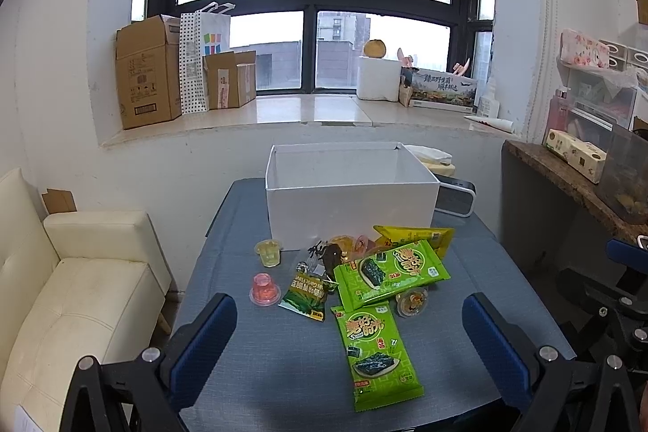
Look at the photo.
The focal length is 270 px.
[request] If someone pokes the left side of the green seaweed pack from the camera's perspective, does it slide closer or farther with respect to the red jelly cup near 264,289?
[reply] farther
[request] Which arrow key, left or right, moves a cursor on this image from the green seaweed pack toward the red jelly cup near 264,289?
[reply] left
